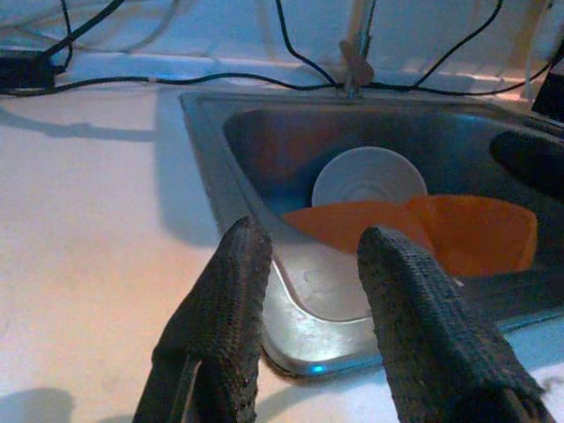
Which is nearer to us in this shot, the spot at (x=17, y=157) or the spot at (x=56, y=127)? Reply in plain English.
Going with the spot at (x=17, y=157).

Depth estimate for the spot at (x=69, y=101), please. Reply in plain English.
Close to 0.404 m.

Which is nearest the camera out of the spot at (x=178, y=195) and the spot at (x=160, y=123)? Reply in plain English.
Closer: the spot at (x=178, y=195)

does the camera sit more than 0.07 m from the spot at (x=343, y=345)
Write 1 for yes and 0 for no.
1

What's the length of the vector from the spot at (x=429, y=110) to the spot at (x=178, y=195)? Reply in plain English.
Around 0.482 m, point to point.

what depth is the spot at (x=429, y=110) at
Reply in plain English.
It's 0.581 m away.

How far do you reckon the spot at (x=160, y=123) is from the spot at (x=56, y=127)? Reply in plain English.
Roughly 0.095 m in a straight line.

